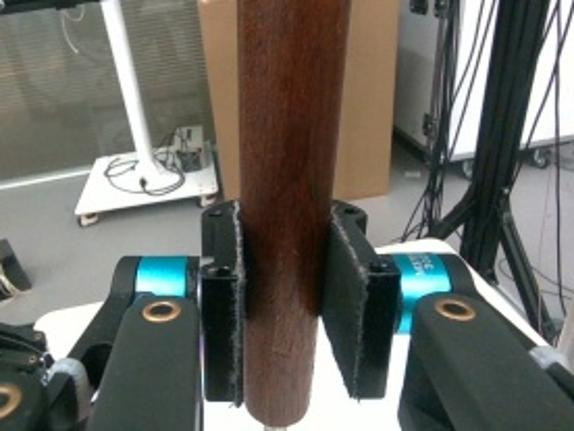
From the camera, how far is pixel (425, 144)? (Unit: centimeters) 224.7 centimeters.
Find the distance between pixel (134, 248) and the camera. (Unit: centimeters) 195.5 centimeters.
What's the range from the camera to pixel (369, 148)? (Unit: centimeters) 204.1 centimeters.
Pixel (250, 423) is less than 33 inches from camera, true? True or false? True.
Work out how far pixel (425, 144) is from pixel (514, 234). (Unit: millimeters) 941 millimeters.
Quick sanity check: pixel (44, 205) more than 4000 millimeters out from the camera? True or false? False.
